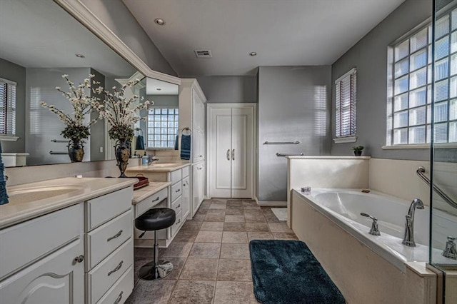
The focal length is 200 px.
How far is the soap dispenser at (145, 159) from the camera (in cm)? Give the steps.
Edge pixels: (145, 150), (145, 166)
Actual size ~ 19.3 cm
Size in pixels = 166 - 150 = 16 px
Distance = focal length * actual size / size in pixels = 200 * 19.3 / 16 = 241.2 cm
